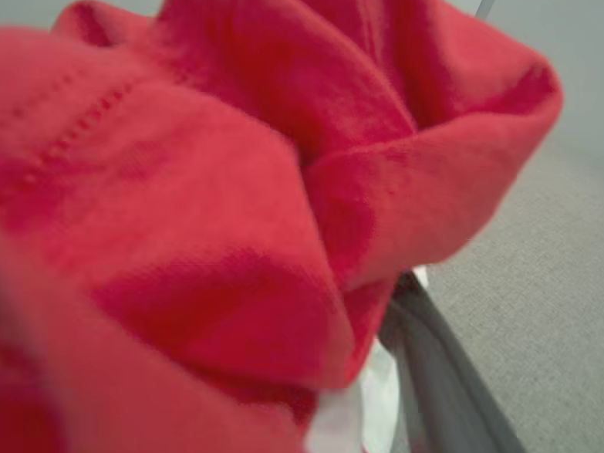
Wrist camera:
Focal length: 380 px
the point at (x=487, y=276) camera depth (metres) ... 0.28
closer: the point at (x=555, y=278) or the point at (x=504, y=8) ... point at (x=555, y=278)
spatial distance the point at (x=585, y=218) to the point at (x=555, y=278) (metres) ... 0.18
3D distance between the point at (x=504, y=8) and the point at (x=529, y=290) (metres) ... 0.98
